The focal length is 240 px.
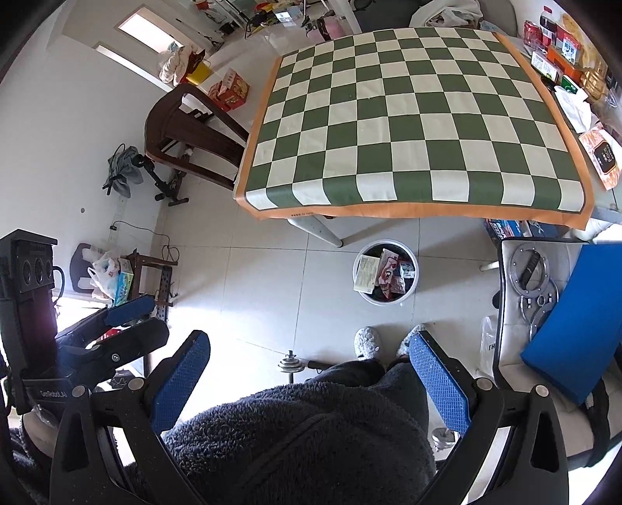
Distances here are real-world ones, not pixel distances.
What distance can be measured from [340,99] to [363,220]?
0.764 metres

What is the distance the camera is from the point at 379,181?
45.9 cm

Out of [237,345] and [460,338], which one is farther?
[237,345]

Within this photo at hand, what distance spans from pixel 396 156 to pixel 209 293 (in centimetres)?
160.5

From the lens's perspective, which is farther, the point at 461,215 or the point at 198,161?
the point at 198,161

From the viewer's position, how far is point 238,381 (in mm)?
1435

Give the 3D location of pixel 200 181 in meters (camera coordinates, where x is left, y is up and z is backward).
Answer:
(1.026, 0.781, -1.992)

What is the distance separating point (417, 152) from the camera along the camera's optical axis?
1.399ft

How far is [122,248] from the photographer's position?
5.993ft

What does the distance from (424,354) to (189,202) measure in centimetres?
235.0

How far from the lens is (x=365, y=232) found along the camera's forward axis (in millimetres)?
1231

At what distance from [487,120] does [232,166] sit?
1.860 metres

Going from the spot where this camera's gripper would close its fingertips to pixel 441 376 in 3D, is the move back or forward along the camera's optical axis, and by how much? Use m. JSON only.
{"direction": "back", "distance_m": 0.045}

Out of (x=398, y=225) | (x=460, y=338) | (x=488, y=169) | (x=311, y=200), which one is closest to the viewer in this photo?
(x=488, y=169)

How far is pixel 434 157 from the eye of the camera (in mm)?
408

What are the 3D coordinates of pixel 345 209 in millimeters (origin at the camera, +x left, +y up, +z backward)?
(-84, 132, -565)

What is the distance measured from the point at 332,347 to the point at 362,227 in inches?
25.69

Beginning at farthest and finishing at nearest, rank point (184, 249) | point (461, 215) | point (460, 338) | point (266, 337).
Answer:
point (184, 249) > point (266, 337) > point (460, 338) > point (461, 215)

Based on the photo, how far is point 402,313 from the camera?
42.49 inches

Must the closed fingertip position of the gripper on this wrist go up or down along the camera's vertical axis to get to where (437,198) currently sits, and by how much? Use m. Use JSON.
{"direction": "up", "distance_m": 0.173}

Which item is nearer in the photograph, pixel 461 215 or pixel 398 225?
pixel 461 215

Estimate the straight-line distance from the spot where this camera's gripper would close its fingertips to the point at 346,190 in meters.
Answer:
0.429

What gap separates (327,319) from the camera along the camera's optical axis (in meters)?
1.244

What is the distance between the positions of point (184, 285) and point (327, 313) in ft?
4.287

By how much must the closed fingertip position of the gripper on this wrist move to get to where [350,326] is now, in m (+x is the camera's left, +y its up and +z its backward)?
(-0.206, -0.280, -1.052)

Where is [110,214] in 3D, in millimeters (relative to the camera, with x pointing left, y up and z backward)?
(1894, 481, -1660)

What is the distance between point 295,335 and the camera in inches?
51.56
